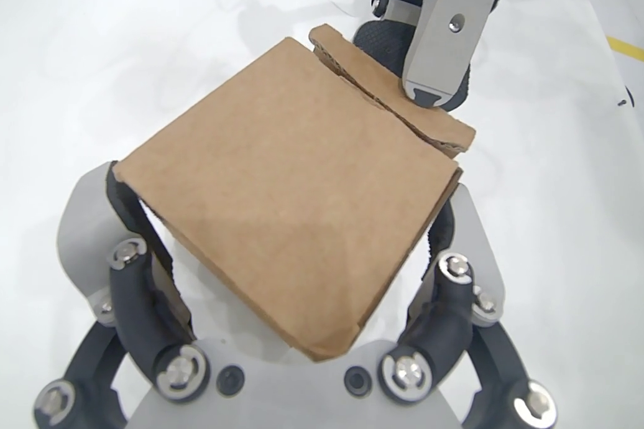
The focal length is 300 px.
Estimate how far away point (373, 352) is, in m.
0.061
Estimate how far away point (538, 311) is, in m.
0.167
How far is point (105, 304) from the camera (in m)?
0.077
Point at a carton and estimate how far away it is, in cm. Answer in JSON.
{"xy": [291, 209], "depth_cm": 8.4}
